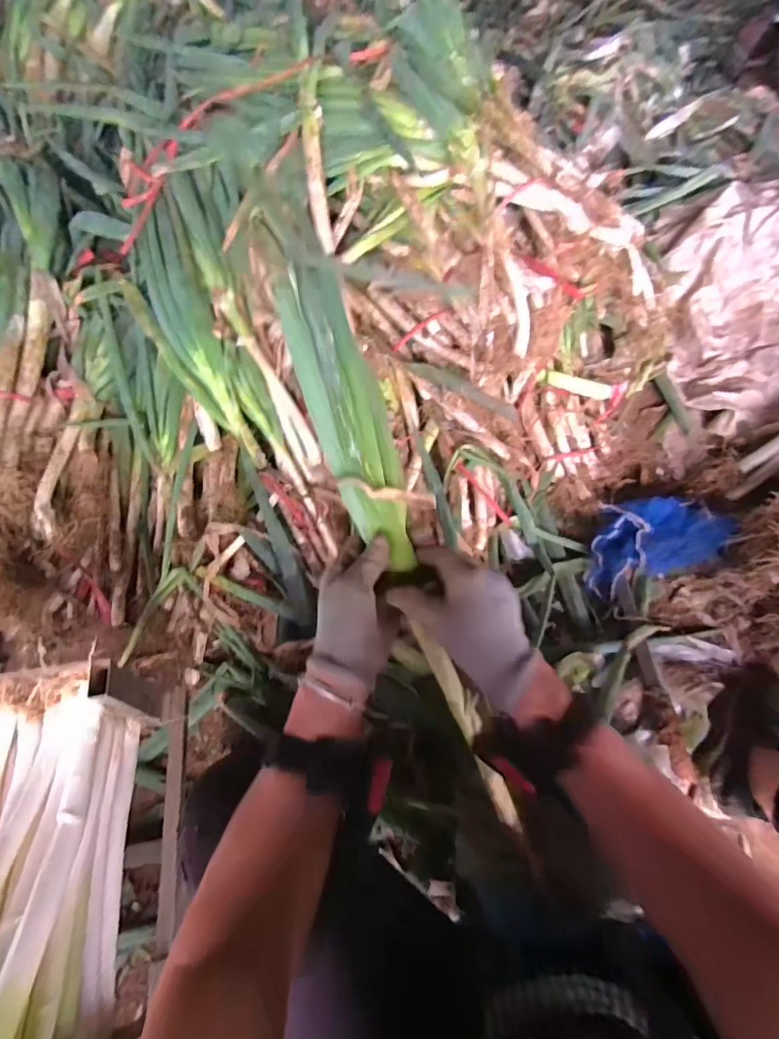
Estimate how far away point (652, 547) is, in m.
0.825
